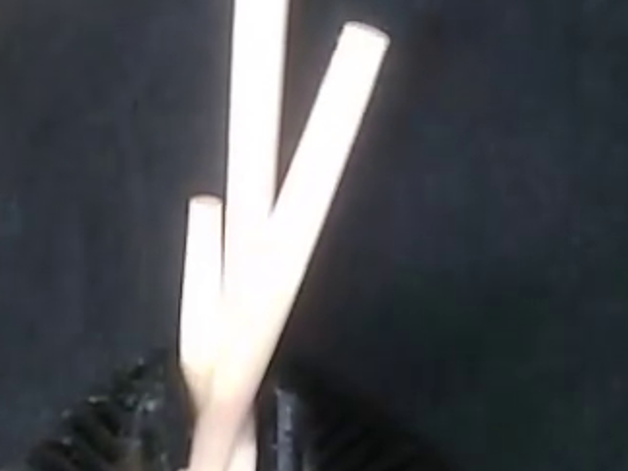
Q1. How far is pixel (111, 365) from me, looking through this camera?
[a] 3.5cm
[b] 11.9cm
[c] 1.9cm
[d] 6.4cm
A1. b

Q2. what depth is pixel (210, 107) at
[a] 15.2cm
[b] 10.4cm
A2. b

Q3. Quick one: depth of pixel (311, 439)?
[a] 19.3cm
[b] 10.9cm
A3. b

